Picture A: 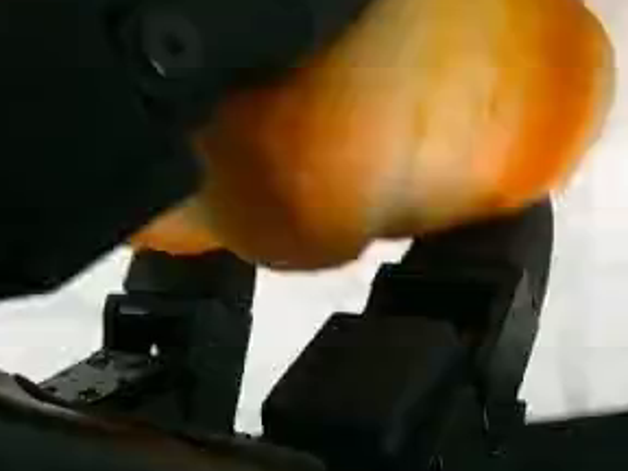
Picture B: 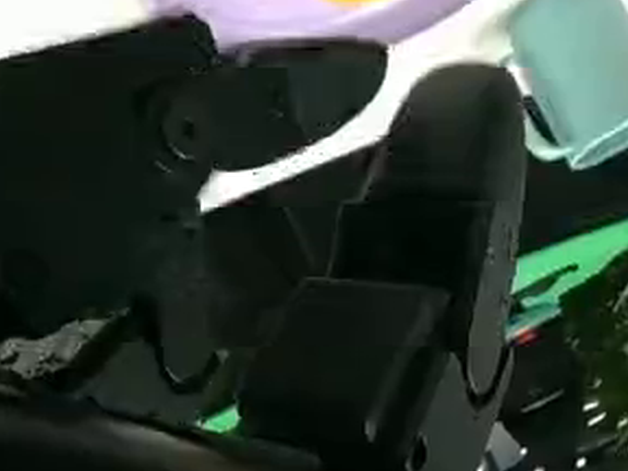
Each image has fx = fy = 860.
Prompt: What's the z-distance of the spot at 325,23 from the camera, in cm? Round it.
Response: about 38 cm

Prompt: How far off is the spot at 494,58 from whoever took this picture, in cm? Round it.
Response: about 56 cm

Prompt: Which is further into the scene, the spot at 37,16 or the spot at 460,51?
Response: the spot at 460,51

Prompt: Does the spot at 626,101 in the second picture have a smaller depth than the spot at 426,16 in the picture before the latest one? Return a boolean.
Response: false

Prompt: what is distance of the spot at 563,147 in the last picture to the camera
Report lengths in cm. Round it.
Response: about 49 cm

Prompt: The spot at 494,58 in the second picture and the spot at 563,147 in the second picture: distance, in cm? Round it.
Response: about 10 cm

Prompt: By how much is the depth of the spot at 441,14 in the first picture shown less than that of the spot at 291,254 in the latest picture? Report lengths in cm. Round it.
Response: 79 cm

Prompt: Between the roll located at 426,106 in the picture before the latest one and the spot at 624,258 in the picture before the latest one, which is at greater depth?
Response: the spot at 624,258 in the picture before the latest one

